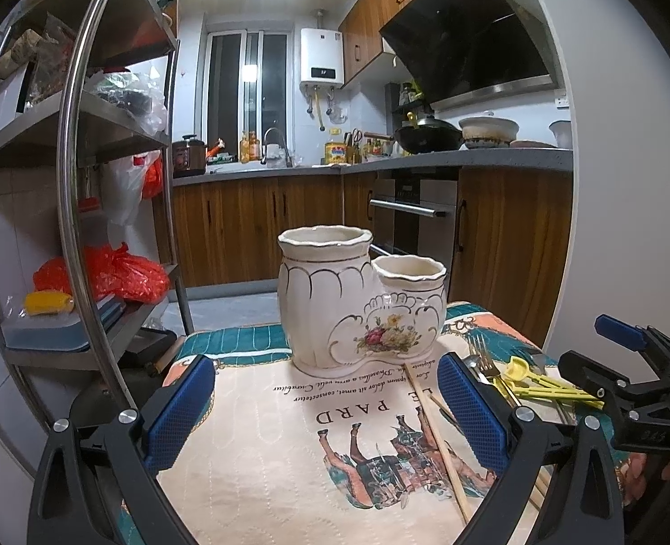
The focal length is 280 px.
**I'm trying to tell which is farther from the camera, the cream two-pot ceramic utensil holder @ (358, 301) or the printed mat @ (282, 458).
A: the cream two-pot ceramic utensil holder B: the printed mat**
A

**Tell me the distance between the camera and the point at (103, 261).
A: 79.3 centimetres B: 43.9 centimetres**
B

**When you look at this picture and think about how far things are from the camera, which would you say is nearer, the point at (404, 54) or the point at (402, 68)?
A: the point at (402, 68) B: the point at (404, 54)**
B

